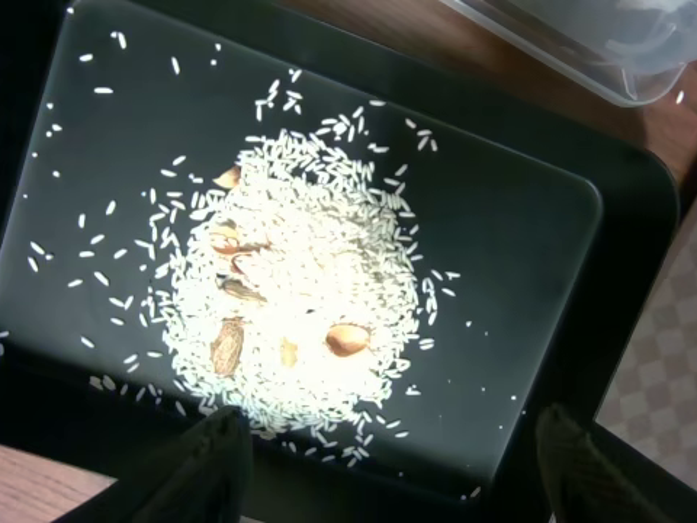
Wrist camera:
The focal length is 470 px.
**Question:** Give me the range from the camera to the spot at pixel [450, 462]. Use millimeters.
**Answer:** 224 mm.

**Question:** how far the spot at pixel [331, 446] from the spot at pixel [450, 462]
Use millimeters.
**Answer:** 58 mm.

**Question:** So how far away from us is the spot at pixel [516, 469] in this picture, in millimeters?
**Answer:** 213 mm.

